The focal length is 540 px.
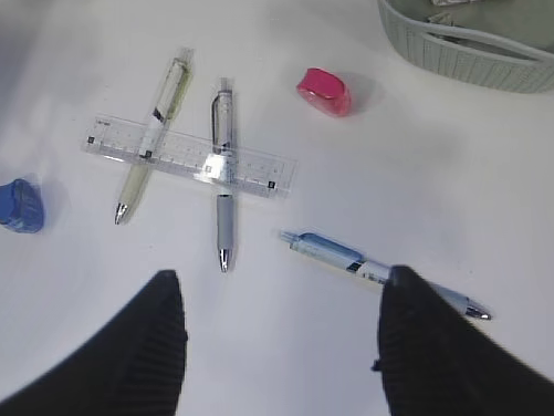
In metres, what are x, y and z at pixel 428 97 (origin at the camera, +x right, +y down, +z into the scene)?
(0.111, -0.081, 0.393)

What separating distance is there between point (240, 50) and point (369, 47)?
10.2 cm

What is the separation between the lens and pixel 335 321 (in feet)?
1.24

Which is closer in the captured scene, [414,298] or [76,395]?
[76,395]

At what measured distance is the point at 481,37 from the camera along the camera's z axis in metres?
0.29

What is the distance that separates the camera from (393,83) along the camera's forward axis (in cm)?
39.9

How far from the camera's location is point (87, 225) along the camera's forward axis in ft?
1.40

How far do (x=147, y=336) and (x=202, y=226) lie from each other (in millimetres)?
318

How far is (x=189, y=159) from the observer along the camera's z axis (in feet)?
1.37

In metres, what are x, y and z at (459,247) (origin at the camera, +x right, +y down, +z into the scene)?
(0.124, 0.026, 0.371)

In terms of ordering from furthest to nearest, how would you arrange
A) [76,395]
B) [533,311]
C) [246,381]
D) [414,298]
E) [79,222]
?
[79,222] > [246,381] > [533,311] > [414,298] > [76,395]

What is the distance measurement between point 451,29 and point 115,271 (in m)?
0.29

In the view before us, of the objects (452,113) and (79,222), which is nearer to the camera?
(452,113)

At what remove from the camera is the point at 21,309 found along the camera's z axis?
425mm

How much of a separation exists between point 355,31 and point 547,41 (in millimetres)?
137

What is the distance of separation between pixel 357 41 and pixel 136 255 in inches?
9.22

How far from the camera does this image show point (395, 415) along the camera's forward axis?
11.1 cm

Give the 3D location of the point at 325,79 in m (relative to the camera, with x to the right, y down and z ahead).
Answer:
(0.034, -0.090, 0.374)

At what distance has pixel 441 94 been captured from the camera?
0.39 metres

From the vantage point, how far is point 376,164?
391 millimetres

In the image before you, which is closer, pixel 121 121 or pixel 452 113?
pixel 452 113

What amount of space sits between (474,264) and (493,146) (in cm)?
8.4

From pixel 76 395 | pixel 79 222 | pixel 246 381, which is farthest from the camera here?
pixel 79 222
